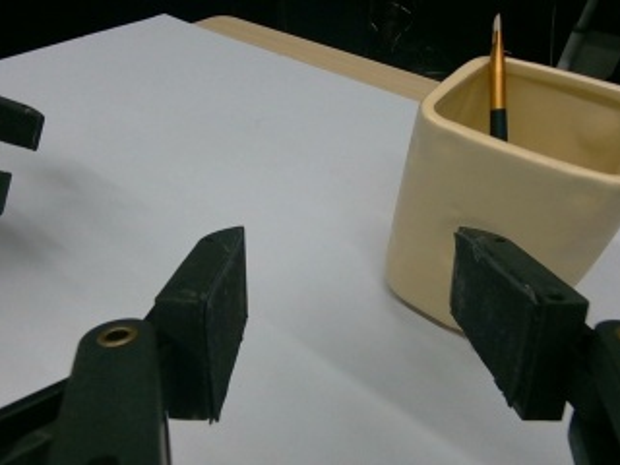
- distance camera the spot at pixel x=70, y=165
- 315 millimeters
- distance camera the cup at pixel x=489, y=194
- 154 millimeters
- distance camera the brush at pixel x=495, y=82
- 191 millimeters
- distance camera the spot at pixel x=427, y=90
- 466 millimeters
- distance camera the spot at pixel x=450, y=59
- 1869 millimeters
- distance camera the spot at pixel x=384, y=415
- 187 millimeters
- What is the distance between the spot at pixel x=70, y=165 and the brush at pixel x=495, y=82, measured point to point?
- 292 millimeters
